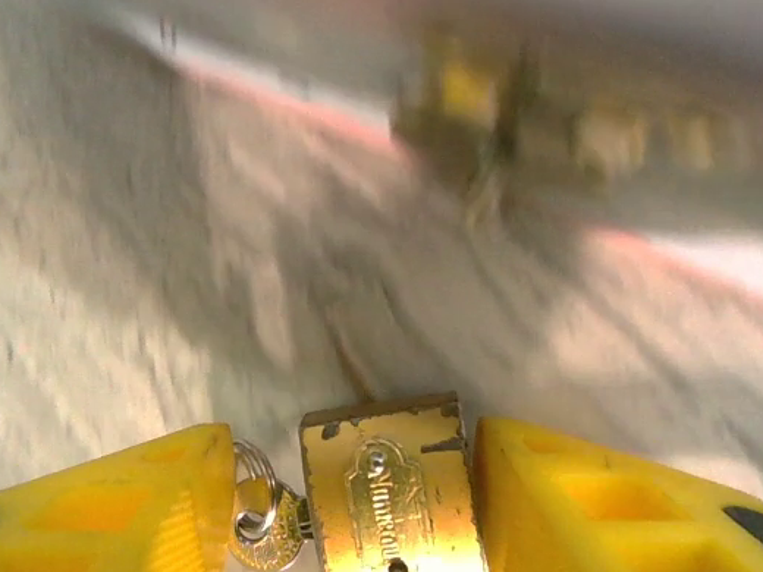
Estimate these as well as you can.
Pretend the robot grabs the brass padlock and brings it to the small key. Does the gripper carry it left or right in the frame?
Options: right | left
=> left
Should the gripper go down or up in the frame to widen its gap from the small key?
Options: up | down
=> up
